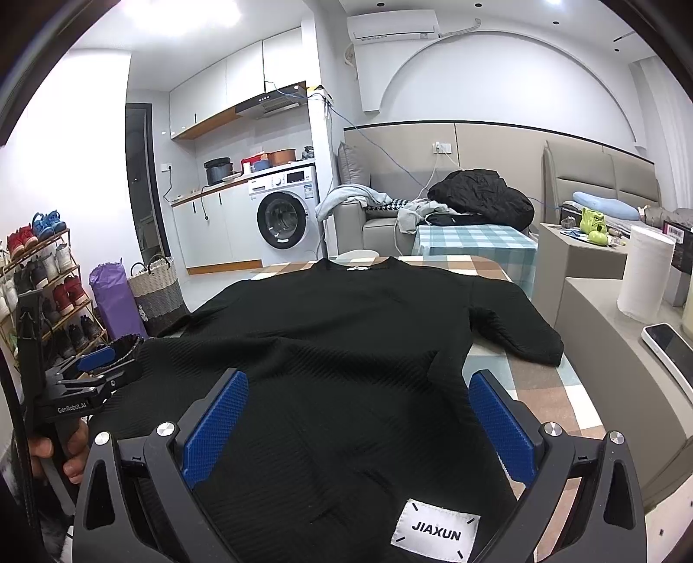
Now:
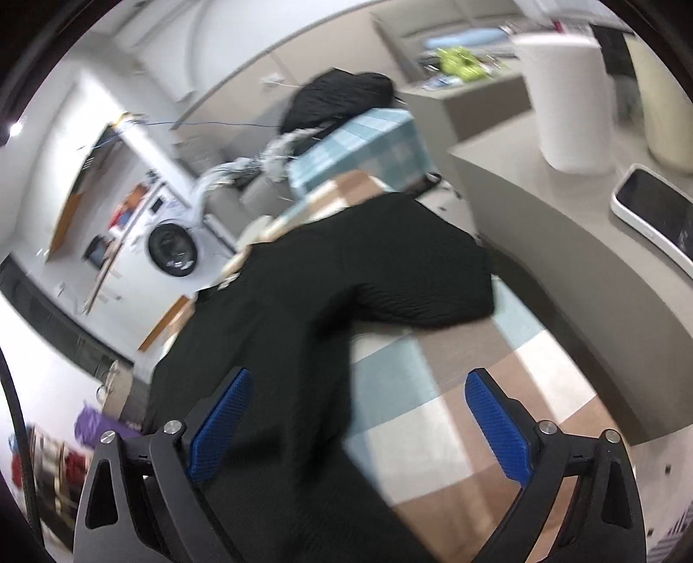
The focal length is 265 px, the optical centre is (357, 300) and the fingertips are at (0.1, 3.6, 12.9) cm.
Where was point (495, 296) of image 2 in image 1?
[561, 359]
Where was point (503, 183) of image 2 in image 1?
[590, 307]
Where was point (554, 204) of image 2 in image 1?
[613, 324]
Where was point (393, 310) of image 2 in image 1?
[508, 337]
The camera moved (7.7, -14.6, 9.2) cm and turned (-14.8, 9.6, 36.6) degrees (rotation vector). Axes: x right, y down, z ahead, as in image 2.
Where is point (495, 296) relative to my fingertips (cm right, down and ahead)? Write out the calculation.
In image 1: (561, 359)
Lens distortion: too large to triangulate
Depth ≈ 20.1 cm
Right of the camera ≈ 11.6 cm
Down from the camera ≈ -0.4 cm
From the fingertips = (right, down, depth) − fingertips = (11.6, -0.4, 20.1) − (0.1, 3.6, 12.9) = (11.5, -4.0, 7.2) cm
Would closing now pinch that exact spot? no
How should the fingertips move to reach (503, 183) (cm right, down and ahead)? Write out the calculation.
In image 1: (590, 307)
Lens distortion: too large to triangulate
Depth ≈ 21.2 cm
Right of the camera ≈ 14.3 cm
Down from the camera ≈ -11.4 cm
From the fingertips = (right, down, depth) − fingertips = (14.3, -11.4, 21.2) − (0.1, 3.6, 12.9) = (14.2, -15.0, 8.3) cm
Would closing now pinch that exact spot? no
